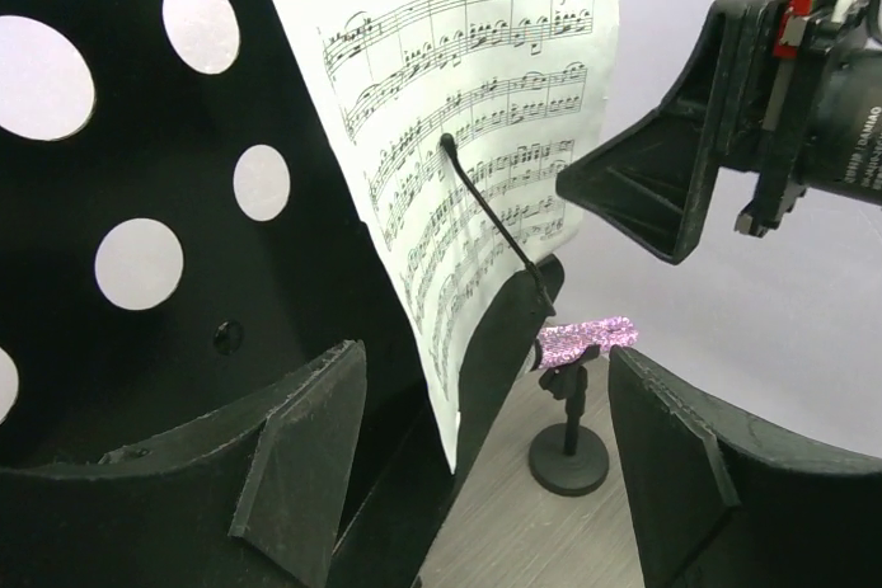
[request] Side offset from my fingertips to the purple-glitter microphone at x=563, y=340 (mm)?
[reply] Right by 73 millimetres.
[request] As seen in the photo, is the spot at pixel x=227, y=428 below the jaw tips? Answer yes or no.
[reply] Yes.
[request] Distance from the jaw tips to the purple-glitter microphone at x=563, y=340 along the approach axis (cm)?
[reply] 24.0 centimetres.
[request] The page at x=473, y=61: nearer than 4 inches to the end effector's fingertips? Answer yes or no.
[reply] No.
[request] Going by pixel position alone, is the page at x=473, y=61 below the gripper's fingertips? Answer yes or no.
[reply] No.
